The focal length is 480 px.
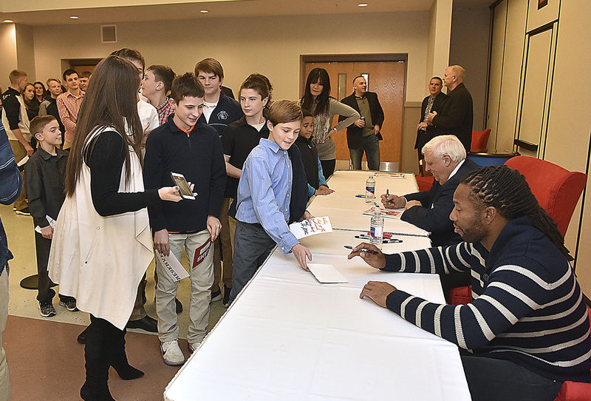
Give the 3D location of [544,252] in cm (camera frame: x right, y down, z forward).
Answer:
(72, 15, 137)

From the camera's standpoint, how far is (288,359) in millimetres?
1276

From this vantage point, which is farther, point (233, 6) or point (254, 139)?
point (233, 6)

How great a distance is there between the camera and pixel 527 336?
142 cm

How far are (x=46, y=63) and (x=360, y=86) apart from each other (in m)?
6.96

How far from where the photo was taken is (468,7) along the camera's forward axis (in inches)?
306

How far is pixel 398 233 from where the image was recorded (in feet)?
8.46

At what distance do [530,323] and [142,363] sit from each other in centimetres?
195

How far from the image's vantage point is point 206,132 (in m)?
2.47

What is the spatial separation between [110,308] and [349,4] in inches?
258

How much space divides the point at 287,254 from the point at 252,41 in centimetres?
721

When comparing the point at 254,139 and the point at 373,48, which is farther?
the point at 373,48

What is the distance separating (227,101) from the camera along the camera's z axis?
11.1 ft

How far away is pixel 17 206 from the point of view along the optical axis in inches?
247

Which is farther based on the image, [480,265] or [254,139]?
[254,139]

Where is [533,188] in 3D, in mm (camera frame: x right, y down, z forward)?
(1256, -64, 2506)

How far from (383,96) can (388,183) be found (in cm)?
463

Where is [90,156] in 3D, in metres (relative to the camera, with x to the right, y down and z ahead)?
(-0.78, -0.17, 1.80)

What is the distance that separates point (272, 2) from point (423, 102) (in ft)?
9.46

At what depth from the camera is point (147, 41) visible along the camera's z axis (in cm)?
902

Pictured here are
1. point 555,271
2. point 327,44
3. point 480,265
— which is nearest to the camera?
point 555,271

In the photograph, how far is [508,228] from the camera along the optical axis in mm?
1450

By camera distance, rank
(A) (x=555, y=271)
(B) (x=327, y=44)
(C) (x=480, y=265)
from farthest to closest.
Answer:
(B) (x=327, y=44), (C) (x=480, y=265), (A) (x=555, y=271)
